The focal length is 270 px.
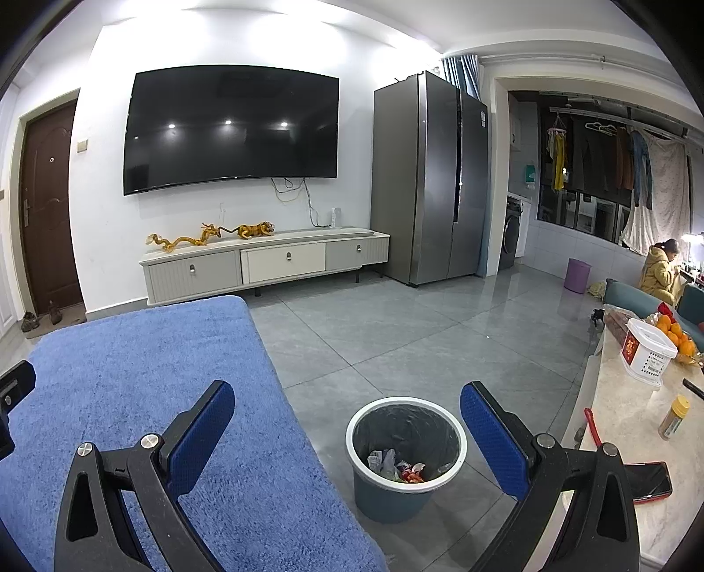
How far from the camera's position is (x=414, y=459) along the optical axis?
1.927 ft

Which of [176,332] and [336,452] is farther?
[336,452]

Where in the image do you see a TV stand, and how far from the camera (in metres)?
[264, 264], 1.672 metres

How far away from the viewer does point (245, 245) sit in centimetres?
155.8

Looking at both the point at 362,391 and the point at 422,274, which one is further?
the point at 422,274

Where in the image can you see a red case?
(651,482)

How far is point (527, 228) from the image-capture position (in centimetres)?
308.0

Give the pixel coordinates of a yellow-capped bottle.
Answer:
(673, 416)

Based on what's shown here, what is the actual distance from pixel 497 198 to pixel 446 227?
83.0cm

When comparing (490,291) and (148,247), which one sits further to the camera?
(490,291)

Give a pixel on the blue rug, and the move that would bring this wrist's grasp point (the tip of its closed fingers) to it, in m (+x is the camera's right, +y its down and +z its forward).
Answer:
[145,418], offset (-0.247, 0.102, 0.111)

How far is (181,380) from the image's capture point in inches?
12.33

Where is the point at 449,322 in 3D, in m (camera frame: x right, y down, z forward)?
(0.617, 0.100, 1.552)

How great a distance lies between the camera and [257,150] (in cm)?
154.7

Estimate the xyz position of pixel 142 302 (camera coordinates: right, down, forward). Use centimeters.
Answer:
(-143.6, -2.6, 149.9)

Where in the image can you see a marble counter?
(625,423)

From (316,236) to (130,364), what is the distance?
1.601 meters

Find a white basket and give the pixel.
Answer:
[647,352]

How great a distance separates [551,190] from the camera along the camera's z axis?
2.675m

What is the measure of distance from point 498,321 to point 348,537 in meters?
1.737

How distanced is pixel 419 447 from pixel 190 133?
198.5 centimetres

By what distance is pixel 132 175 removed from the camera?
3.720ft

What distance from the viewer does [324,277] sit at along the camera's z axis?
2246 mm
